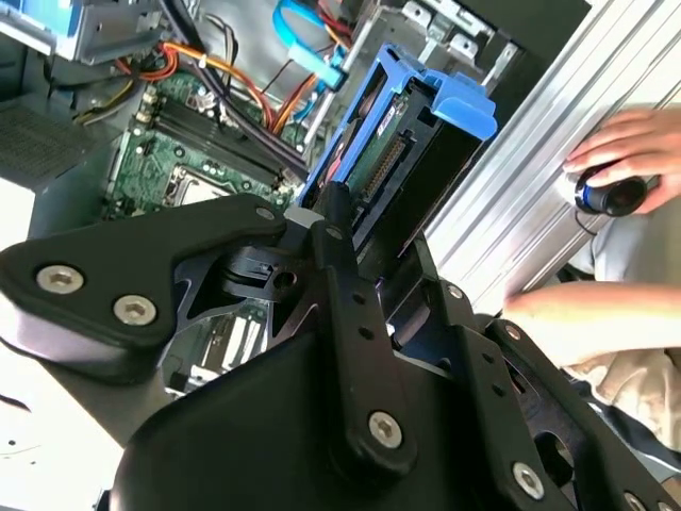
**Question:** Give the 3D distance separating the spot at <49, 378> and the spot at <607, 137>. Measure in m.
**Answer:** roughly 0.493 meters

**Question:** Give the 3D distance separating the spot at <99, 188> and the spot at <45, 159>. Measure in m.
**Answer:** roughly 0.102 meters

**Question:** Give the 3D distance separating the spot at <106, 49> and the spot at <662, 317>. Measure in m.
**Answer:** roughly 0.525 meters

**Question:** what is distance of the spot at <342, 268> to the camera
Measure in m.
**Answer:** roughly 0.100 meters

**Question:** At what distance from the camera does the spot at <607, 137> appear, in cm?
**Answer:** roughly 41.9 centimeters

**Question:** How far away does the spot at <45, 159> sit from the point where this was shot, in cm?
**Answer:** roughly 33.5 centimeters

